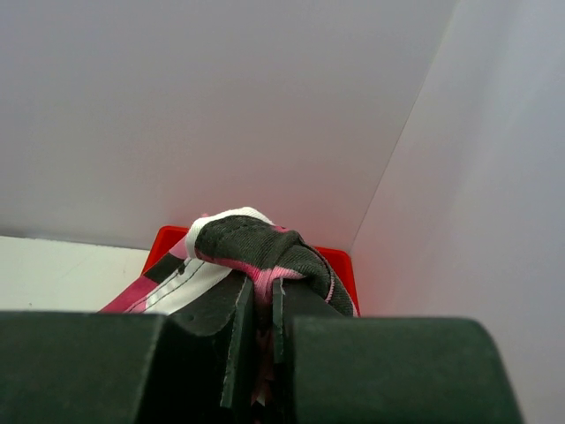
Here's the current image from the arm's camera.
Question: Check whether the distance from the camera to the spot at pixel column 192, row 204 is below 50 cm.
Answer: no

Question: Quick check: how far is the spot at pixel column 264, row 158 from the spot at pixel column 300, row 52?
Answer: Estimated: 20.7 cm.

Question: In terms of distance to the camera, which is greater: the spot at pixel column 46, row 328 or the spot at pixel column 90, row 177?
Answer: It's the spot at pixel column 90, row 177.

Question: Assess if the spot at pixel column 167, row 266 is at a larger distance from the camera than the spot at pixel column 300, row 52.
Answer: no

